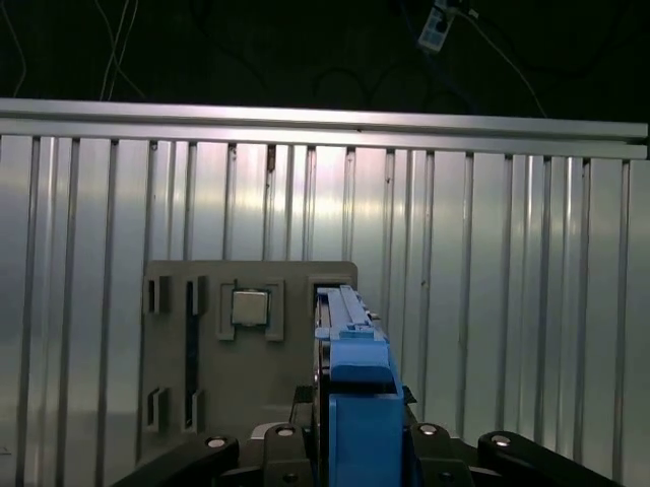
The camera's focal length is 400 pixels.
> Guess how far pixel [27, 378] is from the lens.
about 40.2 centimeters
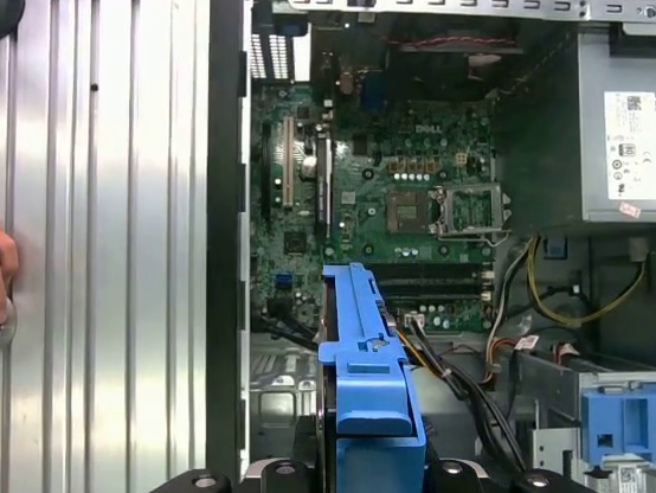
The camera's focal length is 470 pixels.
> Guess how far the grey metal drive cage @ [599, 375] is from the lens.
about 31.3 centimeters
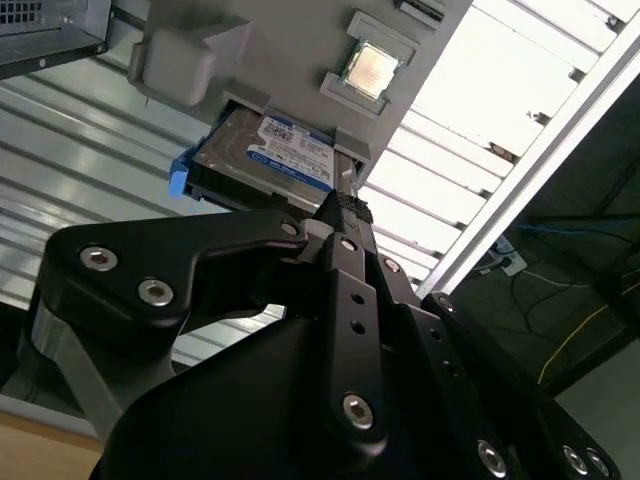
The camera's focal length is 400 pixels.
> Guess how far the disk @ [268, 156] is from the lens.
about 25.0 centimeters
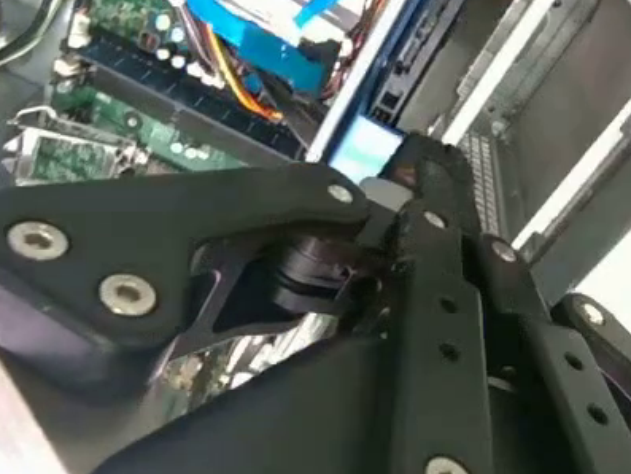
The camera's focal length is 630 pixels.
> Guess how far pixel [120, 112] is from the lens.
about 39.2 centimeters
